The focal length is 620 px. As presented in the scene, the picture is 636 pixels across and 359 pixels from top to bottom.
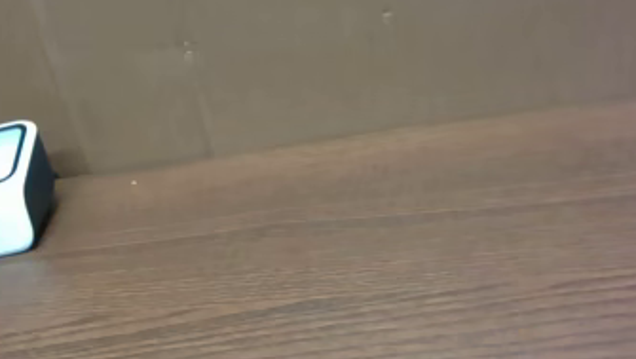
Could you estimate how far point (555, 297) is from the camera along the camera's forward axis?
0.38m

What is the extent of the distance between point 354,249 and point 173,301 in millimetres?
135

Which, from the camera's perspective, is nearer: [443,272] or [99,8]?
[443,272]

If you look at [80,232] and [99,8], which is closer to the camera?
[80,232]

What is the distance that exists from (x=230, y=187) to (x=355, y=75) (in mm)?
162

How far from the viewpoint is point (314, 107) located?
2.052ft

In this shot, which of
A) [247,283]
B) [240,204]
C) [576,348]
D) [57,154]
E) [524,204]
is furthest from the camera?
[57,154]

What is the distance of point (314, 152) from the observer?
24.32 inches

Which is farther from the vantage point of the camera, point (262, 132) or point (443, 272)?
point (262, 132)

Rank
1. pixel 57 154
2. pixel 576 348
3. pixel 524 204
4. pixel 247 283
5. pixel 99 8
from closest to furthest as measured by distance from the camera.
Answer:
pixel 576 348
pixel 247 283
pixel 524 204
pixel 99 8
pixel 57 154

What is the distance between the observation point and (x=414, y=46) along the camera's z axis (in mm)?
593

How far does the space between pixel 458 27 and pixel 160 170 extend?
32.4cm

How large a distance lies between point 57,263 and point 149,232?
0.273ft

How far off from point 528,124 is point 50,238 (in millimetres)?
451

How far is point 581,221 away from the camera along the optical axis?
444mm

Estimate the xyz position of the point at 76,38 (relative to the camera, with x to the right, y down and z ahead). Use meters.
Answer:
(-0.247, -0.145, 0.601)

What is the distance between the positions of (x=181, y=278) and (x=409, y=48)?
0.30 meters

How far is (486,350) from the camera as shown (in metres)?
0.35

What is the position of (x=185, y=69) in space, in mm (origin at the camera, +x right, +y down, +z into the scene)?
(-135, -112, 612)

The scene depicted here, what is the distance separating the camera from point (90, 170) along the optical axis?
2.209 feet

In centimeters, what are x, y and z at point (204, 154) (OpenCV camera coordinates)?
(-12.4, -2.7, 65.6)

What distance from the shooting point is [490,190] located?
0.50 meters

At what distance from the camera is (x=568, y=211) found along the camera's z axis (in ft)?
1.50
